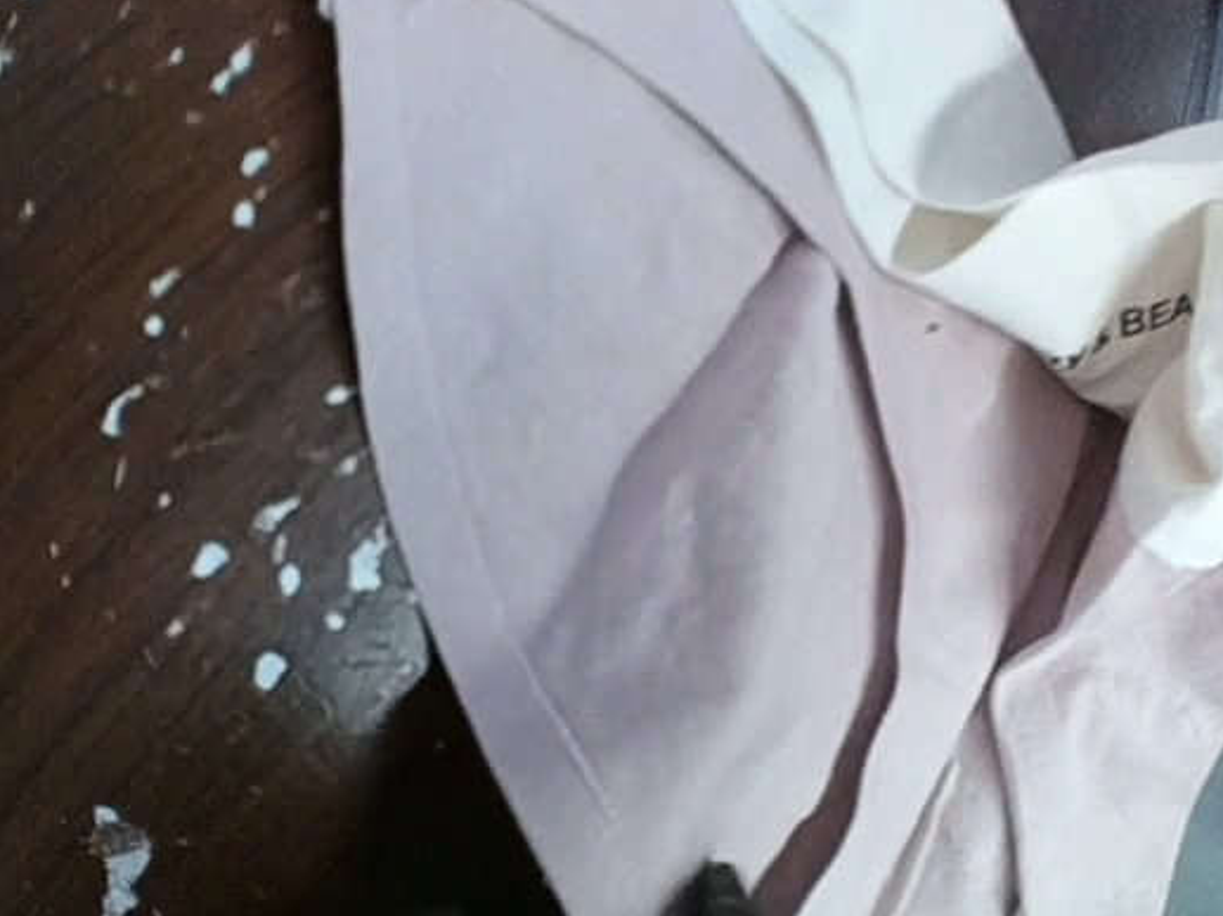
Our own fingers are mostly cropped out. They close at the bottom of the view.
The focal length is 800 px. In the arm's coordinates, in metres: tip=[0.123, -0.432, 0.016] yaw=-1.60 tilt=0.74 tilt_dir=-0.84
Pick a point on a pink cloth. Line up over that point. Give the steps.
Pink cloth: at (788, 600)
Going straight down, the gripper lands at: (624, 875)
Error right in the picture ~ 0.025 m
Error up in the picture ~ 0.038 m
Picture right, in the arm's axes = (cos(yaw), sin(yaw)) = (cos(-1.60), sin(-1.60)) = (-0.029, -1.000)
Picture up, in the arm's axes = (-sin(yaw), cos(yaw)) = (1.000, -0.029)
Move = error right * picture right + error up * picture up = 0.025 * (-0.029, -1.000) + 0.038 * (1.000, -0.029) = (0.037, -0.026) m
Target = tip + move = (0.123, -0.432) + (0.037, -0.026) = (0.160, -0.458) m
Distance to move = sqrt(0.037**2 + (-0.026)**2) = 0.045 m
Already lined up (within 0.02 m)? 0.045 >= 0.02, so no
